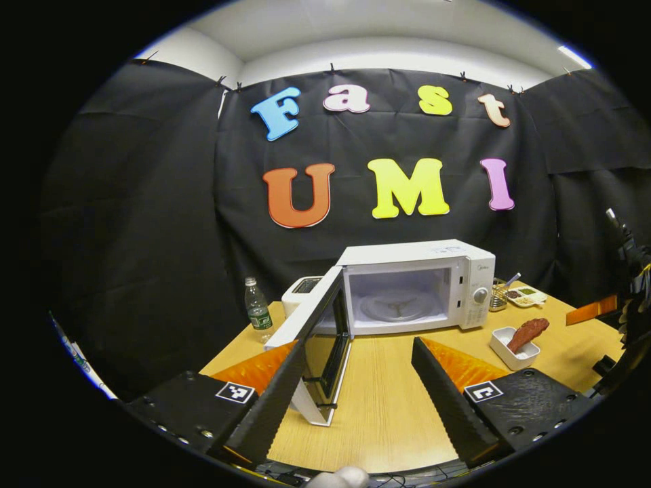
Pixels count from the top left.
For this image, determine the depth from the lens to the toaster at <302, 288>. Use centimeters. The camera is 57.5 centimeters from the toaster at <302, 288>.
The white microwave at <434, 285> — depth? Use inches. It's roughly 22.9 inches from the lens.
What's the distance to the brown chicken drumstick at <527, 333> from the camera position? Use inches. It's roughly 10.4 inches from the lens.
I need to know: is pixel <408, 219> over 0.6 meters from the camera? yes
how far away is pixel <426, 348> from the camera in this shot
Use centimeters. It's roughly 11.0 centimeters from the lens.
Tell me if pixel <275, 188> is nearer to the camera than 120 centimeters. yes
